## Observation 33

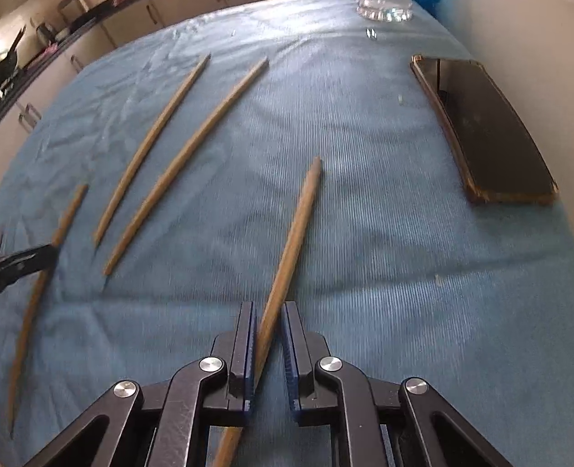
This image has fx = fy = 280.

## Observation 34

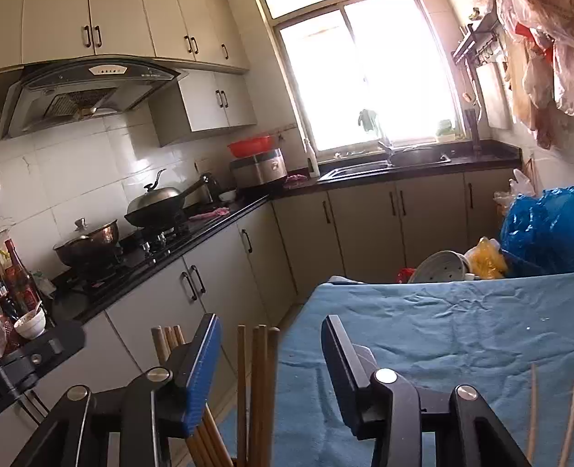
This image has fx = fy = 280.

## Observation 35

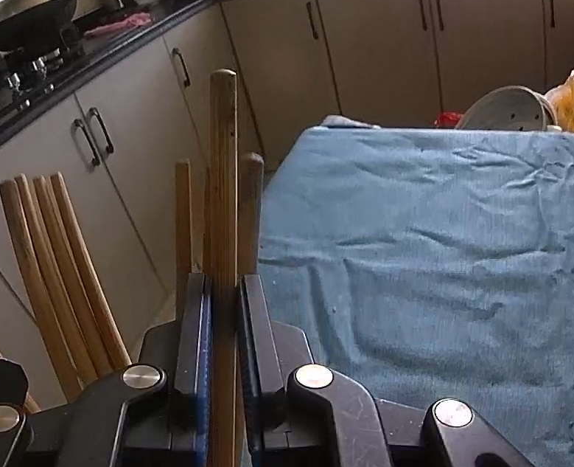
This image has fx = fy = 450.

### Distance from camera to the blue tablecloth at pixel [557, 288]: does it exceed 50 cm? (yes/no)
No

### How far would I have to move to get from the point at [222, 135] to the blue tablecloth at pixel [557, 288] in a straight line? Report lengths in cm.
31.1 cm

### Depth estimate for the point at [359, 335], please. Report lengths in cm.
32.2 cm

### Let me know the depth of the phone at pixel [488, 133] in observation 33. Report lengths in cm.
15.4 cm

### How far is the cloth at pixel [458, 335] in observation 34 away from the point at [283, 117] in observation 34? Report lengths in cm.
196.5 cm

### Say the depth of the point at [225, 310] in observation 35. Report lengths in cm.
11.7 cm

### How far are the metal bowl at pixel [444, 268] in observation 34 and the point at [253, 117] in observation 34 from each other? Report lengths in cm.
178.2 cm

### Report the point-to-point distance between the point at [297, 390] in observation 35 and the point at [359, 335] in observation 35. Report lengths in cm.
25.0 cm

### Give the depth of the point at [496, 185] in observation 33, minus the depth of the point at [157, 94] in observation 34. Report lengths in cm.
-131.2 cm

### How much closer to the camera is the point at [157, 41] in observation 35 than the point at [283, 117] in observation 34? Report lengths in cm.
84.6 cm

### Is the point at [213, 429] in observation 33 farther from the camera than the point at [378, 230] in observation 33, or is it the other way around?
The point at [378, 230] in observation 33

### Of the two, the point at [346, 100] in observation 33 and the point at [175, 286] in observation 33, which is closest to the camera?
The point at [175, 286] in observation 33

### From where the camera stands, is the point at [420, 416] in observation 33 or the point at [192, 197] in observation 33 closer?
The point at [420, 416] in observation 33

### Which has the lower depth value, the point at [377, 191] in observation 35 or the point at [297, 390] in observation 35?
The point at [297, 390] in observation 35

